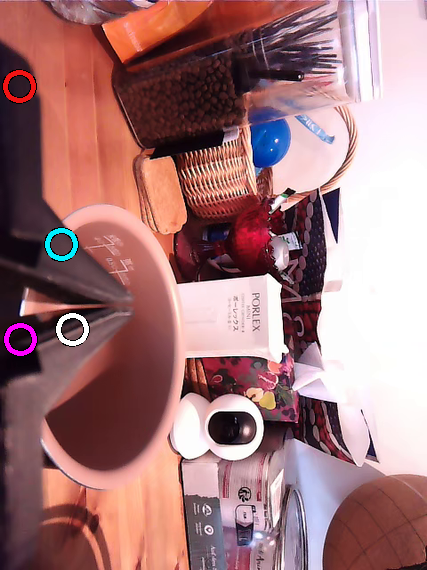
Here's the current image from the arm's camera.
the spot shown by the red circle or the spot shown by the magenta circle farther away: The spot shown by the magenta circle.
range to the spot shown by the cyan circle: 8.7 cm.
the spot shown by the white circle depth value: 9.1 cm.
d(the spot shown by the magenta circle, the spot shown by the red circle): 4.6 cm.
